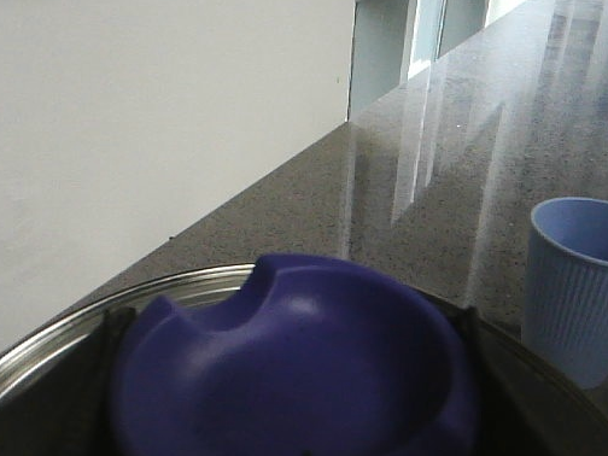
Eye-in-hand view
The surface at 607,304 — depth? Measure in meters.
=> 0.338
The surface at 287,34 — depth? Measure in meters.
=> 0.573
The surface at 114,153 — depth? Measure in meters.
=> 0.420
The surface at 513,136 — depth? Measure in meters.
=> 0.726
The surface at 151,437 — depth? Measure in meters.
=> 0.079
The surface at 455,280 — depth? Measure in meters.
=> 0.476
